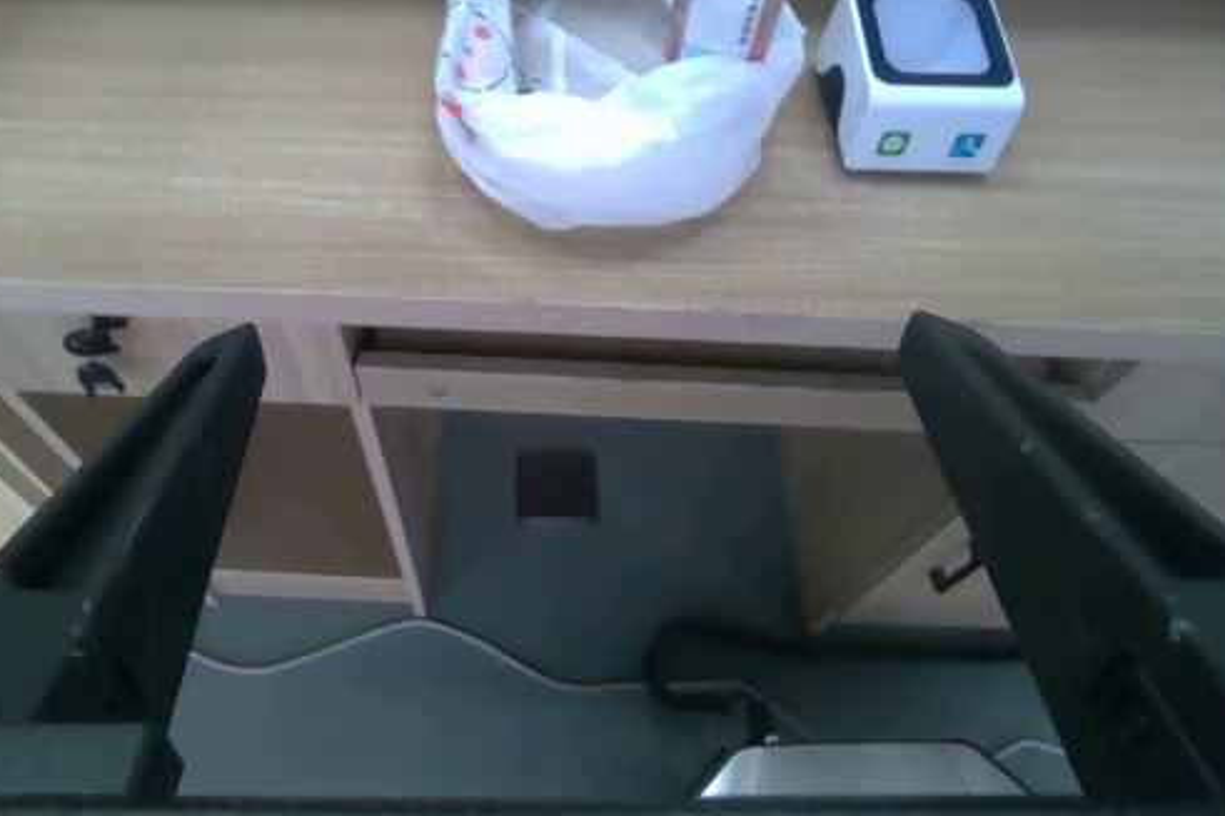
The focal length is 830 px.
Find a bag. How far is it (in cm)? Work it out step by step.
Pixel: (605, 138)
Opposite edges: (437, 73), (797, 73)
Span in the image = 797 - 437 = 360 px
Actual span ≈ 19.9 cm
Depth = focal length · actual span / span in the image = 830 · 19.9 / 360 = 45.9 cm
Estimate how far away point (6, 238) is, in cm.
47.7
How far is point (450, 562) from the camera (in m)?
1.13
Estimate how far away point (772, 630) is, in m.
1.07
